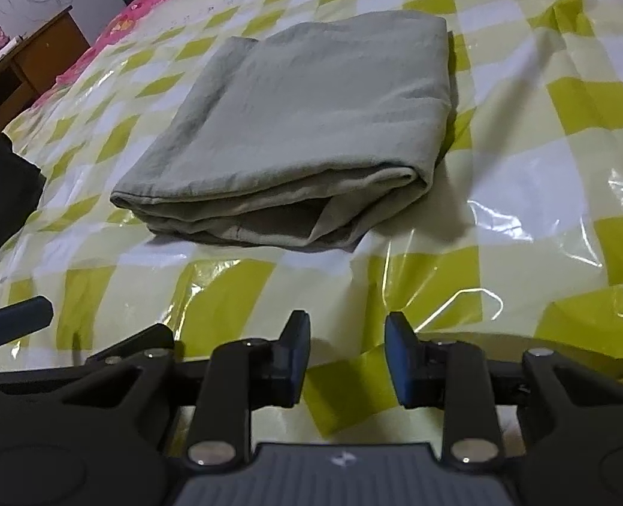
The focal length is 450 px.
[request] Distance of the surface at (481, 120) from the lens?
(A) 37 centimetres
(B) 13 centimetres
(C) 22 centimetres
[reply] (C) 22 centimetres
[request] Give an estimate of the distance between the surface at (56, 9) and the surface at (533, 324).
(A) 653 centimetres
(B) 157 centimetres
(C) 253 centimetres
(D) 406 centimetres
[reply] (C) 253 centimetres
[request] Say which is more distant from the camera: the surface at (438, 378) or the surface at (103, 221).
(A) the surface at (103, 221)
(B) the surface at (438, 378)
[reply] (A) the surface at (103, 221)
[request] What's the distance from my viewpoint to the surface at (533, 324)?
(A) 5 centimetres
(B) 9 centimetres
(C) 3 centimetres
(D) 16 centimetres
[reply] (D) 16 centimetres
